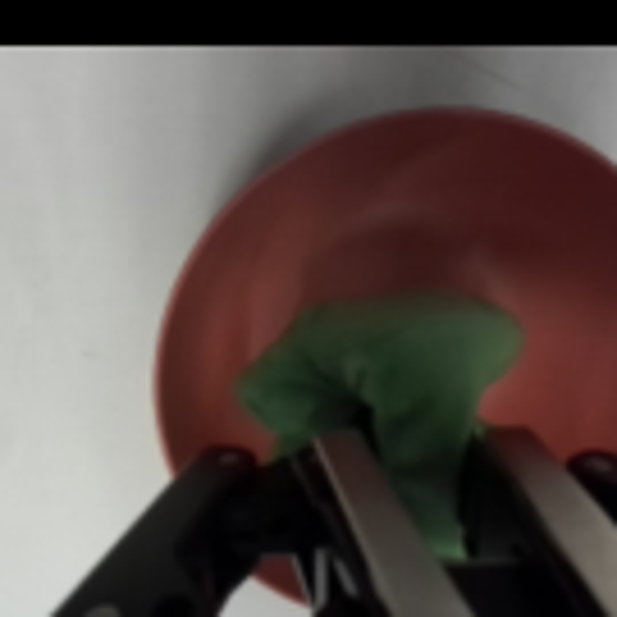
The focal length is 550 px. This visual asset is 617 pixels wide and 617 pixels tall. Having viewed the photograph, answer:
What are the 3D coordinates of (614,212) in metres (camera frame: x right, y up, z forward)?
(0.096, 0.030, 0.178)

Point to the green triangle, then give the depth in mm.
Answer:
(386,381), 125 mm

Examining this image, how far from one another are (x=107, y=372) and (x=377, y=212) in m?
0.129

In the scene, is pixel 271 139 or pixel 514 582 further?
pixel 271 139

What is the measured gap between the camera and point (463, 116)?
0.160 metres

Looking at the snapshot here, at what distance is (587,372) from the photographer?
0.704 ft

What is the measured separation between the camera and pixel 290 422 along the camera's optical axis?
0.451 ft

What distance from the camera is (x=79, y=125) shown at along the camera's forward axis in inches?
8.22

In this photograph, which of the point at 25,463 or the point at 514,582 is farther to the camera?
the point at 25,463

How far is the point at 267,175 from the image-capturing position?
15.2 cm

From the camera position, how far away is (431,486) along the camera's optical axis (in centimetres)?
12.3

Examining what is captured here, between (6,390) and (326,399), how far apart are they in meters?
0.164

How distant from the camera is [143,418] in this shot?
0.775ft

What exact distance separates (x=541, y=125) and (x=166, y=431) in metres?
0.142

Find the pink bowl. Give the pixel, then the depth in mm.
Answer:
[591,235], 193 mm

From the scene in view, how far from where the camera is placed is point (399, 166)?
196mm

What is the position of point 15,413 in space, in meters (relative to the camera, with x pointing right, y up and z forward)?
(-0.126, -0.045, 0.232)

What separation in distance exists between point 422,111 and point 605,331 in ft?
0.369

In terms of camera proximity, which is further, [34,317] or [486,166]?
[34,317]
